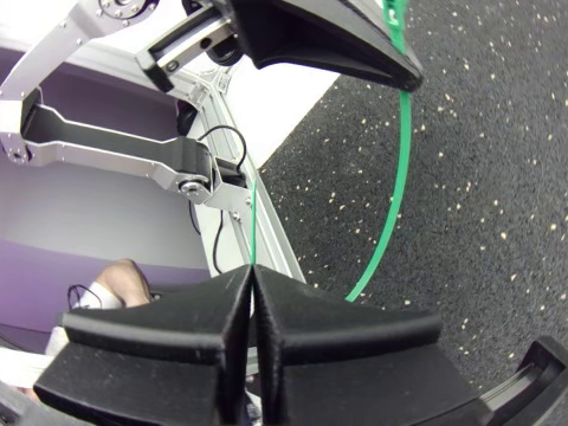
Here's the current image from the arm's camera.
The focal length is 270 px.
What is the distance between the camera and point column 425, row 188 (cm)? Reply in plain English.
Approximately 26.4 cm.
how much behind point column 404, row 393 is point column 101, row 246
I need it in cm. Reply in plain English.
Around 110.2 cm deeper.
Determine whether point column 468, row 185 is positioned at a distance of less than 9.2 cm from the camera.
No.
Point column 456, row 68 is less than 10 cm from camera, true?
No.
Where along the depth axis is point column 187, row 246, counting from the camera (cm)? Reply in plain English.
About 149.3 cm from the camera.
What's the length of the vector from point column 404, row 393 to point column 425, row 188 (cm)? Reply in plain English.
The distance is about 27.2 cm.
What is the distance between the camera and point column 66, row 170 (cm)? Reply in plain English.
Maybe 107.8 cm.
